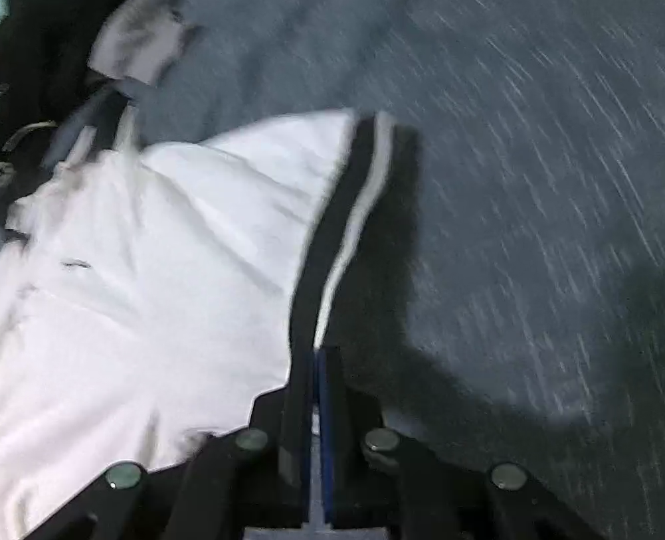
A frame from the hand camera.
(1) From the spot at pixel column 298, row 301, how far is the spot at pixel column 123, row 455? Give it in centimeters. Number only.
Solution: 13.6
(2) Depth to the spot at pixel column 375, row 523, please. Give it in centimeters. Number only.
Solution: 6.5
(3) Of the spot at pixel column 541, row 173 and the spot at pixel column 460, row 115, is the latter farther from the camera?
Solution: Yes.
(4) Checking: how far is the spot at pixel column 561, row 408 from my camera right now? Give it in centimeters. Number only.
Solution: 10.4
(5) How far off is the spot at pixel column 109, row 398 from whoever took this picture? Give it in centimeters. Number only.
Solution: 20.1
(6) How far from the camera would you say the spot at pixel column 298, row 301 is? Give it in centimeters. Number only.
Solution: 14.8
